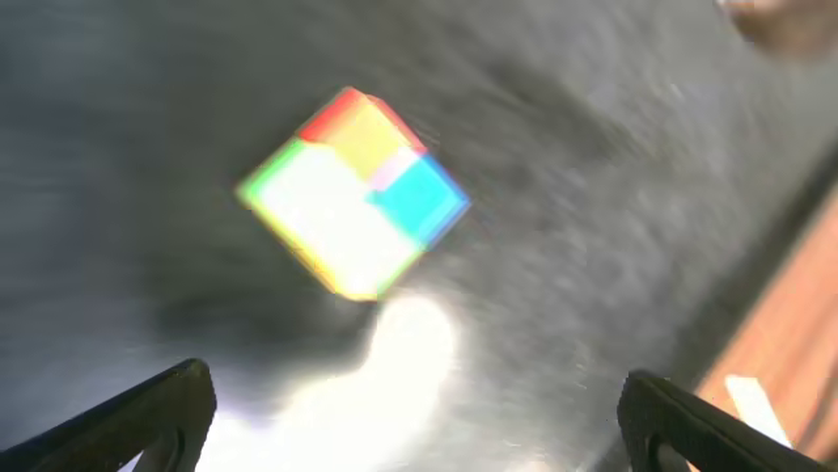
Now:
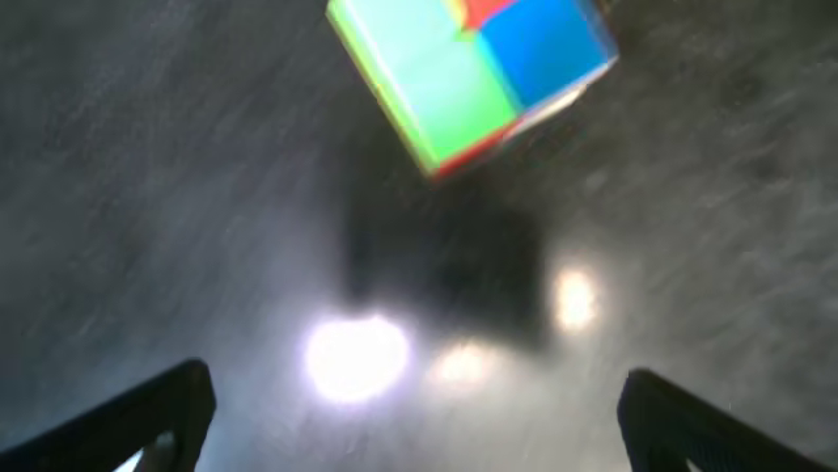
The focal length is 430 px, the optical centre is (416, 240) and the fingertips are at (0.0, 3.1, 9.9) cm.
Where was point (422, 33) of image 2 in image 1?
[342, 206]
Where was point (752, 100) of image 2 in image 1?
[526, 184]
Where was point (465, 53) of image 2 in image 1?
[375, 213]
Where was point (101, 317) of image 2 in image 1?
out of view
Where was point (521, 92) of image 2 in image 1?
[416, 231]
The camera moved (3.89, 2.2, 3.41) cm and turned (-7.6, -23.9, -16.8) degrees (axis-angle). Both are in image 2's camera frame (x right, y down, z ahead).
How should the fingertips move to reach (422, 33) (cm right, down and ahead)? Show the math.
Match in image 1: (342, 206)
Lens distortion: small
With the camera's turn undone = (342, 206) rotated by (7.6, 23.9, 16.8) degrees = (545, 153)
Shift in x = 545 − 422 = 123 px
Pixels from centre = 545 − 416 = 129 px
Depth = (focal length × move right − pixels from centre × move ahead) ÷ shift = (430 × 3.89 − 129 × 3.41) ÷ 123 = (1672.7 − 439.89) ÷ 123 = 1232.81 ÷ 123 = 10.0 cm
Right of the camera = (x − centre x) × depth ÷ focal length = (422 − 416) × 10.0 ÷ 430 = 0.1 cm
Down from the camera = (y − centre y) × depth ÷ focal length = (33 − 240) × 10.0 ÷ 430 = -4.8 cm
From the fingertips = (right, down, depth) − fingertips = (0.1, -4.8, 10.0) − (0.0, 3.1, 9.9) = (0.1, -7.9, 0.1) cm
Would the fingertips close on that exact spot? no
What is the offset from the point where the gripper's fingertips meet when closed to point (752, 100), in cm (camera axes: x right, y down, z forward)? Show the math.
Match in image 1: (526, 184)
Lens distortion: small
With the camera's turn undone = (526, 184) rotated by (7.6, 23.9, 16.8) degrees = (785, 179)
Shift in y = 179 − 100 = 79 px
Pixels from centre = 179 − 240 = -61 px
Depth = (focal length × move down − pixels from centre × move ahead) ÷ shift = (430 × 2.2 − (-61) × 3.41) ÷ 79 = (946 − (-208.01)) ÷ 79 = 1154.01 ÷ 79 = 14.6 cm
Right of the camera = (x − centre x) × depth ÷ focal length = (752 − 416) × 14.6 ÷ 430 = 11.4 cm
Down from the camera = (y − centre y) × depth ÷ focal length = (100 − 240) × 14.6 ÷ 430 = -4.8 cm
From the fingertips = (right, down, depth) − fingertips = (11.4, -4.8, 14.6) − (0.0, 3.1, 9.9) = (11.4, -7.9, 4.7) cm
Would the fingertips close on that exact spot? no
